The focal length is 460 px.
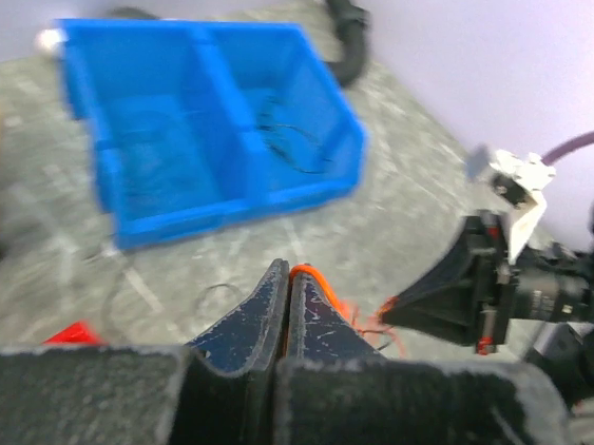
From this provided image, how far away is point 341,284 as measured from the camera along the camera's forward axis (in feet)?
1.874

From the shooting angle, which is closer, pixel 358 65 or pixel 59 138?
pixel 59 138

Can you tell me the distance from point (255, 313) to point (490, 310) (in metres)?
0.293

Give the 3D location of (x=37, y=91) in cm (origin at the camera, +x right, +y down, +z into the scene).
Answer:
(-31.6, -16.0, 56.2)

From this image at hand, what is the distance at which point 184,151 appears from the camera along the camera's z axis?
1.924 ft

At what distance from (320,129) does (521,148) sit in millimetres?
390

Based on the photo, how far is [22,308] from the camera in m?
0.434

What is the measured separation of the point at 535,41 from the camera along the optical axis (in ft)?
2.245

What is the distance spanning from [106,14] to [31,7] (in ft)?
0.320

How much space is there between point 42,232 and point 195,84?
0.243 metres

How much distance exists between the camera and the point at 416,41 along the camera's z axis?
2.694ft

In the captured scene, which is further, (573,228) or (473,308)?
(573,228)

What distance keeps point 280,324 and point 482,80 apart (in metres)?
0.795

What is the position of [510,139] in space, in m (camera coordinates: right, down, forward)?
(0.375, -0.146, 0.782)

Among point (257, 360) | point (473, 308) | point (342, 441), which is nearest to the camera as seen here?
point (342, 441)

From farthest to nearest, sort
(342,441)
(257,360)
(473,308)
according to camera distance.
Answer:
(473,308) > (257,360) > (342,441)

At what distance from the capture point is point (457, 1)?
740mm

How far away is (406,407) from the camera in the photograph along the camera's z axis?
3.1 cm

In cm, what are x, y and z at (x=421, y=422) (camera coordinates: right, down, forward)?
(0.9, 1.4, 3.1)

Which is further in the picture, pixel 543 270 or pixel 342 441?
pixel 543 270

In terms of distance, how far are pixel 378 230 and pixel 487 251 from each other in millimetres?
314

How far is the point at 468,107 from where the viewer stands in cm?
80.9

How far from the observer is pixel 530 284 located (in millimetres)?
326
